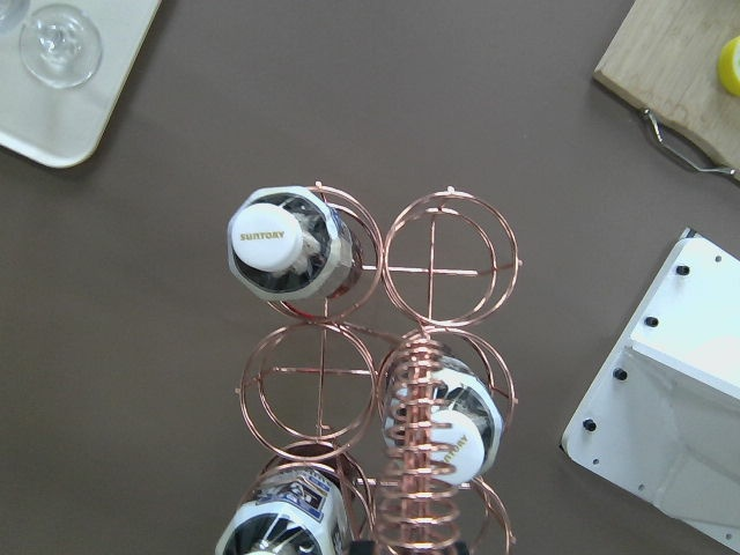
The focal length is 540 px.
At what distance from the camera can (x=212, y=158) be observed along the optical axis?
0.473 m

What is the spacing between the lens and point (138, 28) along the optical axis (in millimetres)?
454

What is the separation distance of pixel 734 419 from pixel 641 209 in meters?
0.205

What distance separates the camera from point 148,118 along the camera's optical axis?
464mm

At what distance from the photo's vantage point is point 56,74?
0.453 m

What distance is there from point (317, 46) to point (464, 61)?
13.3 cm

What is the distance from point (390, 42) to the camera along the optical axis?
47.9 centimetres

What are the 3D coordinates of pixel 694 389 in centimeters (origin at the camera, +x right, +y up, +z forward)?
(27.7, -9.3, 45.8)

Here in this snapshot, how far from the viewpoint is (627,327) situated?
520mm

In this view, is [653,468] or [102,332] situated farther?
[653,468]

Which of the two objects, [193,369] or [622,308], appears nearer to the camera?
[193,369]

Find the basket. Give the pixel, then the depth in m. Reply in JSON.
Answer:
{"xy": [435, 269], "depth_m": 0.504}

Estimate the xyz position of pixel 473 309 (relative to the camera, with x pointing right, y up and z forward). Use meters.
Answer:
(0.098, -0.027, 0.514)

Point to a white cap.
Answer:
[268, 237]

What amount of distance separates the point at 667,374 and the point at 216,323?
0.410 m

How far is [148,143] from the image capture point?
0.466 metres

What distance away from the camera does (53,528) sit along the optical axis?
49.6 cm

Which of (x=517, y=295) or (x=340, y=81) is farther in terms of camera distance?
(x=517, y=295)

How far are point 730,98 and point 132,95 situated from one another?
54.6 centimetres
